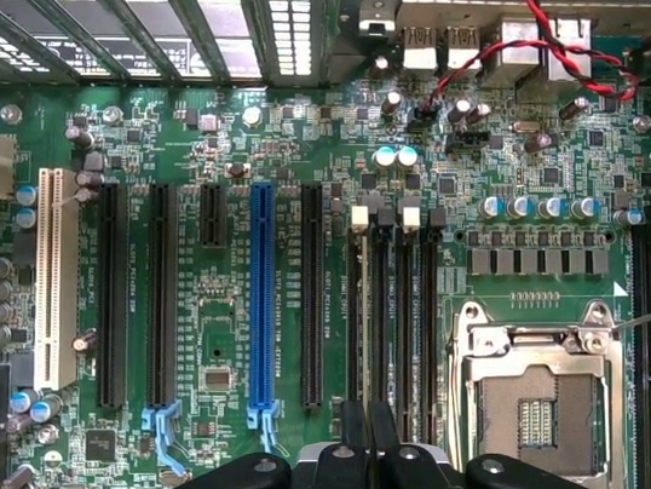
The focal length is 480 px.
Looking through the camera, point column 464, row 337 is about 20.1 centimeters away.
A straight line from the open processor socket at pixel column 547, row 396 to point column 464, row 337 would be 4.4 centimeters long.
The picture puts the open processor socket at pixel column 547, row 396 at a depth of 20.1 centimeters.
Looking through the camera, point column 281, row 234 is about 20.2 centimeters away.
From where the picture was taken, point column 254, row 386 is about 19.3 centimeters away.
The picture puts point column 309, row 401 at a depth of 19.7 centimeters.
